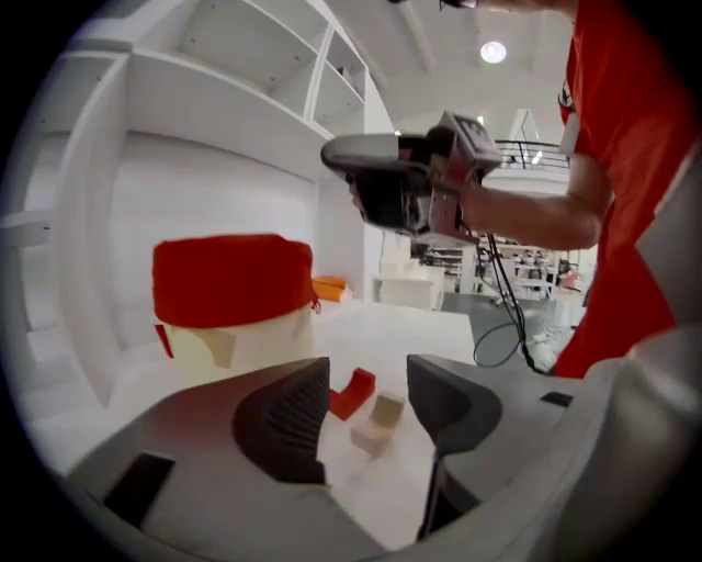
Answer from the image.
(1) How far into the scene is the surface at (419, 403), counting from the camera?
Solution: Somewhere near 7.0 cm.
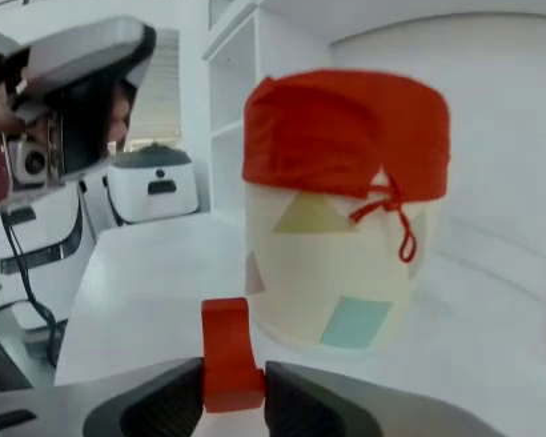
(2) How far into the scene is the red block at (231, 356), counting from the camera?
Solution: Somewhere near 9.1 cm.
